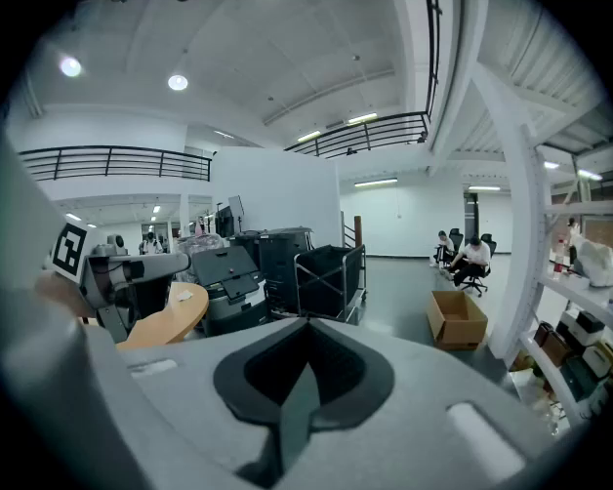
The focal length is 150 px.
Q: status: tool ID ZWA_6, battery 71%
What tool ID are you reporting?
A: ZWA_6
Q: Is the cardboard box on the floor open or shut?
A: It's open.
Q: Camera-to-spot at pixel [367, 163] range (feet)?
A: Roughly 10.1 feet
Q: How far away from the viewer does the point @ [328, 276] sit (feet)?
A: Roughly 4.1 feet
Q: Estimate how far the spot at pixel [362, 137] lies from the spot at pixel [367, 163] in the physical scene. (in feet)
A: Roughly 2.5 feet
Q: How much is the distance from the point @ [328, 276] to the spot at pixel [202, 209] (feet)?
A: Roughly 14.3 feet
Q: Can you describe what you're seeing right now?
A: Past my gripper I see a large white-walled indoor space with black-railed balconies, a curved wooden tabletop, dark bins, a cardboard box on the floor, people sitting in the background and cluttered shelves on the right.
